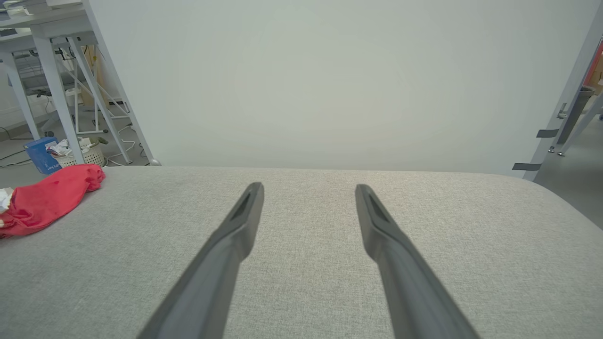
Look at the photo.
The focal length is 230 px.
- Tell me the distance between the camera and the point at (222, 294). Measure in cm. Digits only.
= 6.6
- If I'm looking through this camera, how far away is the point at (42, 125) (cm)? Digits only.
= 209.3
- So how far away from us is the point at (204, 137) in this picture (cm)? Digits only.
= 74.2
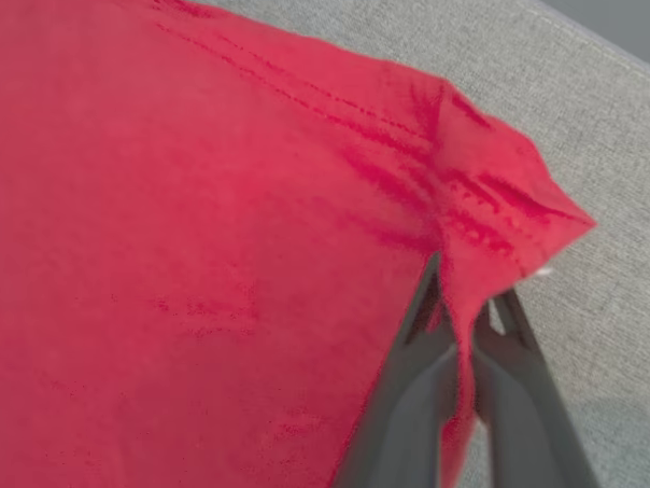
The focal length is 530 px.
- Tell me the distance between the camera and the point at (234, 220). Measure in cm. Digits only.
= 17.6
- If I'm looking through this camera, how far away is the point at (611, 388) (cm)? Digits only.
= 16.4
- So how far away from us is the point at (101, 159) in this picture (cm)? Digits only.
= 17.7
